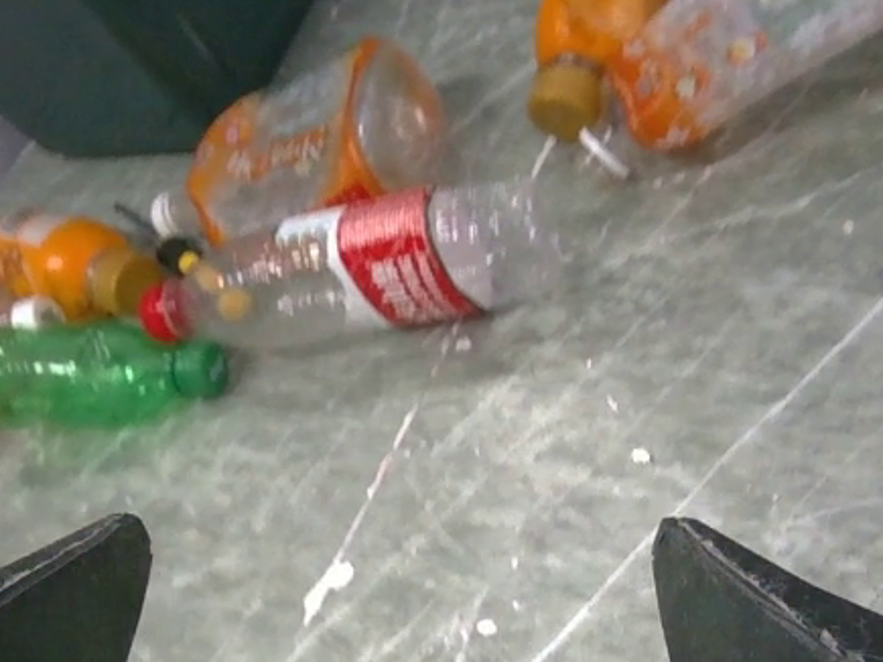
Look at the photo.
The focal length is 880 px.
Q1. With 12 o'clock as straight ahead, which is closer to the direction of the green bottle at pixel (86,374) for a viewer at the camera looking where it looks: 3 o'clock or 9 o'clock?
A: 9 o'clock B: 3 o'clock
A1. A

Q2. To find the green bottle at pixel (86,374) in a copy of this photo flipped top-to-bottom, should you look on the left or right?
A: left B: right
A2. A

